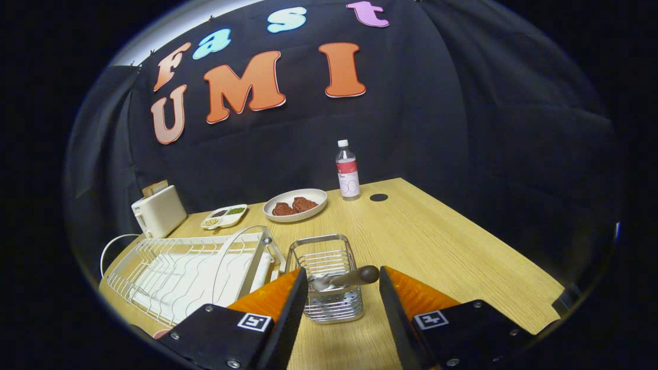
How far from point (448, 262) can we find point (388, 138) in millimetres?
577

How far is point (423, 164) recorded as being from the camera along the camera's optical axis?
2.354 ft

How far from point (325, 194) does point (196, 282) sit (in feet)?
1.393

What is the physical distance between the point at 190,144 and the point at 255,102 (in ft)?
1.151

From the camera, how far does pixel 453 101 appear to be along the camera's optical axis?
2.109ft

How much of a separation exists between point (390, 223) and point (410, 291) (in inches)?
11.85

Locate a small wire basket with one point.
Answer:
[327, 302]

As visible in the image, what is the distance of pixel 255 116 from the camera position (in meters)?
0.649

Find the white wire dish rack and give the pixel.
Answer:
(183,267)

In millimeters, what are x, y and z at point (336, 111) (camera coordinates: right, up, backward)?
(23, 310, -659)

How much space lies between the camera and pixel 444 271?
20.8cm

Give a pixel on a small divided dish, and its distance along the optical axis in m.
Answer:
(224,215), 0.535 m

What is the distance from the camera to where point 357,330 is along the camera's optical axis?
15.3cm

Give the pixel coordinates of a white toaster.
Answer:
(158, 211)

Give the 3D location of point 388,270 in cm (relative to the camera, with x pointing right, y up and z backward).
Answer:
(4.2, -7.0, -12.1)

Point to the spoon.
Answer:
(348, 278)

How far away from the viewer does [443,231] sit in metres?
0.305

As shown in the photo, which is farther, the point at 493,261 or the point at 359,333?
the point at 493,261

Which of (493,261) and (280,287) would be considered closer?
(280,287)

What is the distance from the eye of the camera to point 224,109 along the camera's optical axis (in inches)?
24.95

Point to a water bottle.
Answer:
[347, 171]

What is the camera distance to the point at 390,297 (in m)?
0.094
